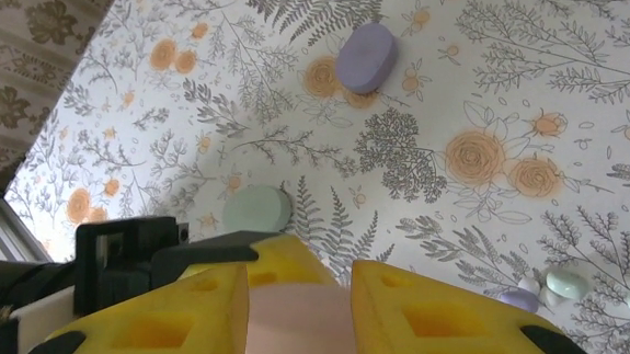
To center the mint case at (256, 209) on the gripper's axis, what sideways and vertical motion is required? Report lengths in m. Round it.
Left 0.03 m, down 0.15 m
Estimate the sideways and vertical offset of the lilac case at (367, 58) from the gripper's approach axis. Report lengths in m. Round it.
Right 0.06 m, down 0.03 m
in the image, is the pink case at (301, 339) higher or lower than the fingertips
Lower
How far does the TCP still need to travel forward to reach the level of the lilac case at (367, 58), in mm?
269 mm
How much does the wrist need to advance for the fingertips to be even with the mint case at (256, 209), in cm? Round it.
22 cm
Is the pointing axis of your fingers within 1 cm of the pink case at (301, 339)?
No
